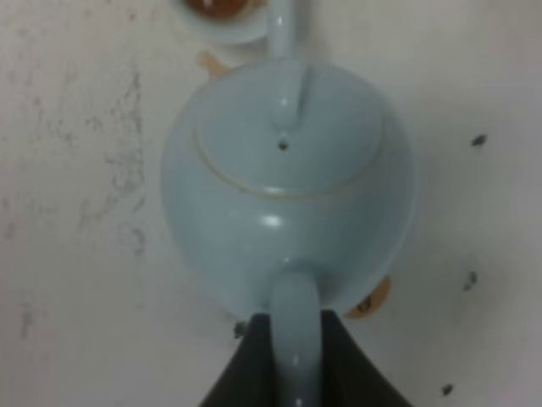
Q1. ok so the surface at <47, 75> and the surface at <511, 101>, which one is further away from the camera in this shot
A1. The surface at <511, 101>, it's more distant.

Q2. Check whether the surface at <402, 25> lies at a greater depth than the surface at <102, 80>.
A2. yes

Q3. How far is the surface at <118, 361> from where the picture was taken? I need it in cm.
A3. 25.7 centimetres or so.

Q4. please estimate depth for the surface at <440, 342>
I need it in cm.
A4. About 31.8 centimetres from the camera.

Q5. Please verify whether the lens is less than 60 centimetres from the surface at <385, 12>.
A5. yes

